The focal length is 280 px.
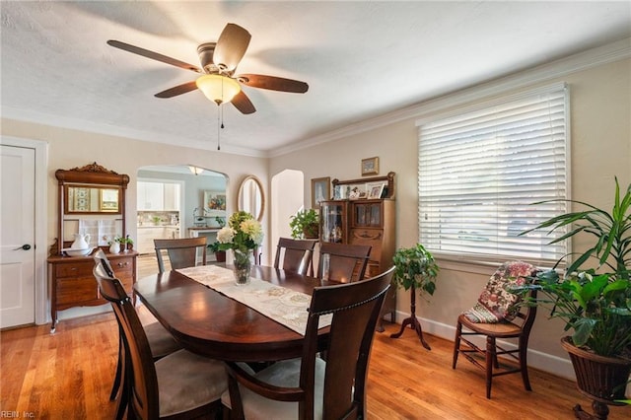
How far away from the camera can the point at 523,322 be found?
2289mm

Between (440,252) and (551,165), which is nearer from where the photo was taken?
(551,165)

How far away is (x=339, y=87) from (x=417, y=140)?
113cm

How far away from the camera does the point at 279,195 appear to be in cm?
568

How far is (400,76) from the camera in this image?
247 cm

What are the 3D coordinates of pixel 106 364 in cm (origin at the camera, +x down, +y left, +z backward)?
(136, 183, -246)

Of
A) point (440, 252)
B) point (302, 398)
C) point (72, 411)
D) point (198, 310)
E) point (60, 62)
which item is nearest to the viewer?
point (302, 398)

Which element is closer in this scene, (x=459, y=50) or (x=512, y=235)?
(x=459, y=50)

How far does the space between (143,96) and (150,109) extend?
15.7 inches

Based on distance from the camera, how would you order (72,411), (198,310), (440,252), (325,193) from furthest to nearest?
(325,193)
(440,252)
(72,411)
(198,310)

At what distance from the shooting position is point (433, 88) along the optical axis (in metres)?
2.71

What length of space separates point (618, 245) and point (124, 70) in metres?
3.75

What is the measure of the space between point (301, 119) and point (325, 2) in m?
2.03

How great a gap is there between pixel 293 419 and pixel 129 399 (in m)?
1.01

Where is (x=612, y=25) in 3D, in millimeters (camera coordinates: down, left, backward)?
(-1203, -1935, -1824)

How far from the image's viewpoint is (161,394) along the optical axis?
1.31m

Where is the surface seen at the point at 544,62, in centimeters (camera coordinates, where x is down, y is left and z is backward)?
(-120, -186, -227)

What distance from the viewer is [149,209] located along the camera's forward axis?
841 centimetres

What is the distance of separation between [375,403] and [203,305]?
1364 mm

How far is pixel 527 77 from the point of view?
240 centimetres

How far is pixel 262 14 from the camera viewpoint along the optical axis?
1687mm

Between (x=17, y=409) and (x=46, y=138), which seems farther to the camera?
(x=46, y=138)

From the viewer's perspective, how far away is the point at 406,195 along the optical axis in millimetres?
3293
